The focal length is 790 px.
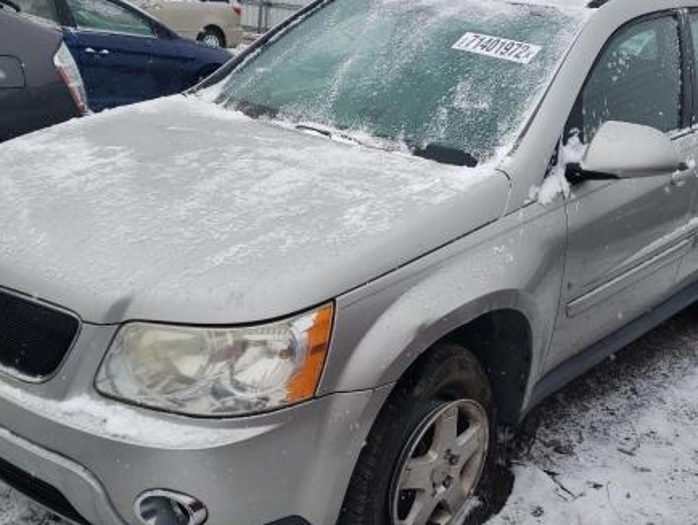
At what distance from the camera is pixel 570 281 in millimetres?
2602

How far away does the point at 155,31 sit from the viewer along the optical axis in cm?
787

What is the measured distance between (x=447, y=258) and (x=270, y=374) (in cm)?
60

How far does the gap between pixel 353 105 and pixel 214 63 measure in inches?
223

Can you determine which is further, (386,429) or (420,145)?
(420,145)

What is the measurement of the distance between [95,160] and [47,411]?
3.06 feet

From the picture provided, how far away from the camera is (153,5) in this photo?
15026 millimetres

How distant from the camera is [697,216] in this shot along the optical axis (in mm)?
3364

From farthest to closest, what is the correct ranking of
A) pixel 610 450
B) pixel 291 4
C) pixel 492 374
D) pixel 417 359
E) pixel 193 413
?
1. pixel 291 4
2. pixel 610 450
3. pixel 492 374
4. pixel 417 359
5. pixel 193 413

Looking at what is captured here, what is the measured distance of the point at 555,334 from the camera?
2.65 m

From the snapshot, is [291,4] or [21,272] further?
[291,4]

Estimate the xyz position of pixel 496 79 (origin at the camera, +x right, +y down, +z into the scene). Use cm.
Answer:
(50, -61, 269)

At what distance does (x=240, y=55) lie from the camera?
351 cm

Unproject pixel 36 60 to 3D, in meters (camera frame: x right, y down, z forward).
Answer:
(-1.72, -1.10, 4.50)

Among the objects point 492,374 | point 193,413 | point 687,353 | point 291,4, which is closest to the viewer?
point 193,413

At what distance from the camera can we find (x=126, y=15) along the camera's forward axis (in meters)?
7.69

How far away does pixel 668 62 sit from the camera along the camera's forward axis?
318 cm

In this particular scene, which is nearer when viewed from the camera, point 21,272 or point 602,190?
point 21,272

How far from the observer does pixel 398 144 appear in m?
2.61

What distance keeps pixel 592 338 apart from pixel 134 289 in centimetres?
180

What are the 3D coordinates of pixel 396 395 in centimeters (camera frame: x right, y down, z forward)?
(13, 36, 212)

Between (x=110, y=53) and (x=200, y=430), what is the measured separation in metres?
6.17

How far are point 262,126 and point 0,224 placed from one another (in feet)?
3.34
